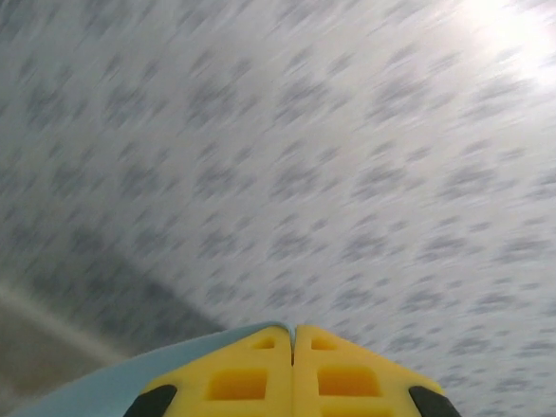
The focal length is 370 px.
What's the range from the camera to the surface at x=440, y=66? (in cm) about 31.2 cm
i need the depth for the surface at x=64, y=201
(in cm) about 44.4 cm
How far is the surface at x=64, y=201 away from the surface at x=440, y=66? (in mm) about 429 mm
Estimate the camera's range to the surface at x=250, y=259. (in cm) about 46.0 cm
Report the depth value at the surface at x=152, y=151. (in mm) about 392 mm
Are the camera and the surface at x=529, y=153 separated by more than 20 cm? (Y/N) Y
